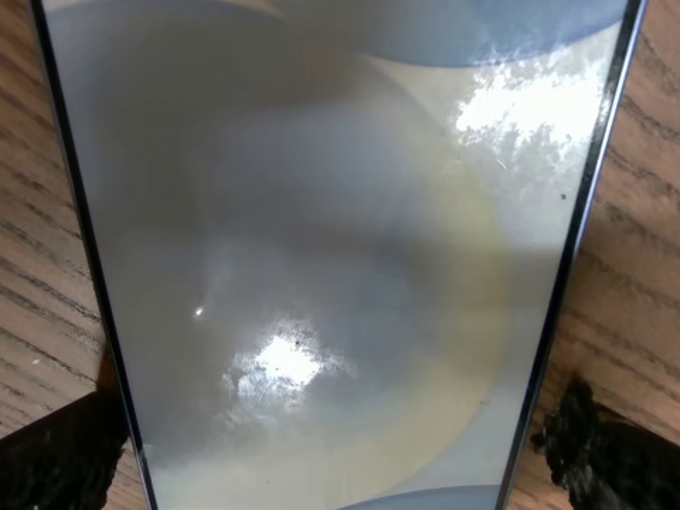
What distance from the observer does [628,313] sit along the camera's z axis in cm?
8.4

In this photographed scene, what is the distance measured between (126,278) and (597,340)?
8.9 cm

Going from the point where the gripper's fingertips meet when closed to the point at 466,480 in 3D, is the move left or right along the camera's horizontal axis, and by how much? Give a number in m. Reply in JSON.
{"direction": "right", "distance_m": 0.028}

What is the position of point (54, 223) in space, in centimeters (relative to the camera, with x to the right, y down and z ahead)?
(-4.9, -0.5, 7.9)

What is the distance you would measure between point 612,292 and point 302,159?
0.198 feet

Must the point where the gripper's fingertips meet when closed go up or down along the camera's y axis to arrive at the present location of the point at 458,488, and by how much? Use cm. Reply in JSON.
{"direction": "down", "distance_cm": 2.0}

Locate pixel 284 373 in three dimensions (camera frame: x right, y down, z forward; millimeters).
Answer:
(-11, 23, 91)

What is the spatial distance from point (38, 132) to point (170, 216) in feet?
0.076

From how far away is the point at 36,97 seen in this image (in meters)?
0.070

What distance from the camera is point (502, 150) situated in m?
0.072

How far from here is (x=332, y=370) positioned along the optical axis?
9.1cm

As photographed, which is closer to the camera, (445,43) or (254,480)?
(445,43)

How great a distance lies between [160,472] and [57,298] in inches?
1.84

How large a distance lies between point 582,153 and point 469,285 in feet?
0.093

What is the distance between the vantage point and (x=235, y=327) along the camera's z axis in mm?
87

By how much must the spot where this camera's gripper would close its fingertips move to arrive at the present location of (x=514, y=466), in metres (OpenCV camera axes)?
(0.039, 0.014, 0.007)

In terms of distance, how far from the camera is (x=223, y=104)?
2.75 inches

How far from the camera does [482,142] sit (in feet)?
0.233

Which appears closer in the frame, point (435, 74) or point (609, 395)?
point (435, 74)

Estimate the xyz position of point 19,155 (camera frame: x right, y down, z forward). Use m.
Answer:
(-0.051, -0.016, 0.074)

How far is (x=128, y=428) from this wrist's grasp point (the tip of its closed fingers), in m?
0.046

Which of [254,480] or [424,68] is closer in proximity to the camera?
[424,68]

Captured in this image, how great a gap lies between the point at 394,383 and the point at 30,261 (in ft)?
0.233

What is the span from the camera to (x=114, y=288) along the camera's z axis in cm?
8.4

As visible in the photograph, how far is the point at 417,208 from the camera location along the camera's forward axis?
0.251 feet
